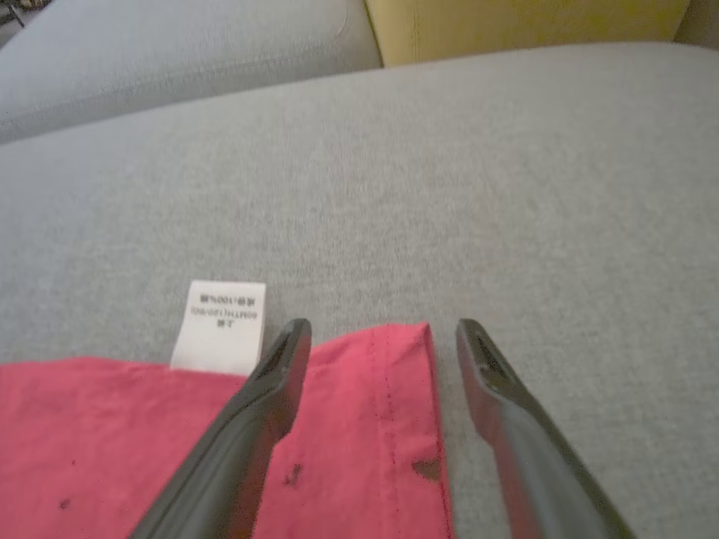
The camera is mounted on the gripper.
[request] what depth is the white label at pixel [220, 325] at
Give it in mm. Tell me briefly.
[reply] Along the camera's viewing axis, the white label at pixel [220, 325] is 140 millimetres out.
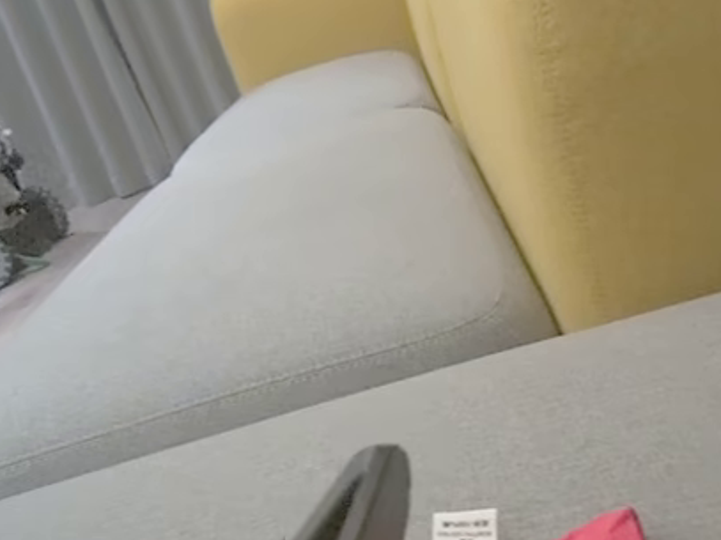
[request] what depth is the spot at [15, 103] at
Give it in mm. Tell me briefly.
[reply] Along the camera's viewing axis, the spot at [15, 103] is 3866 millimetres out.
